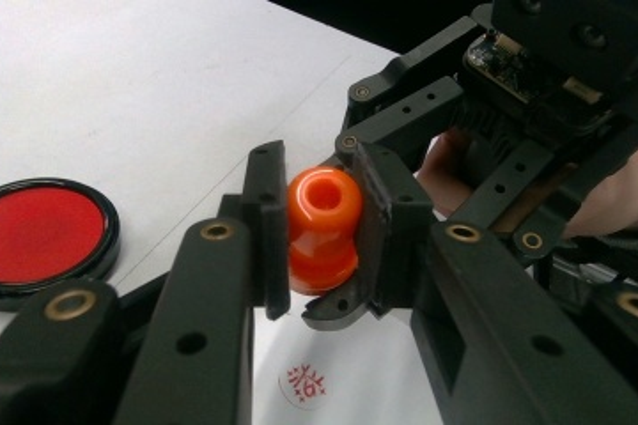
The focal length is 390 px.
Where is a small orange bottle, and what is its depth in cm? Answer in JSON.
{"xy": [325, 199], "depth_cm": 9.9}
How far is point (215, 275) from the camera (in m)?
0.063
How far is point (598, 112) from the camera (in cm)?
11.1
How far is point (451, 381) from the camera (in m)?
0.069
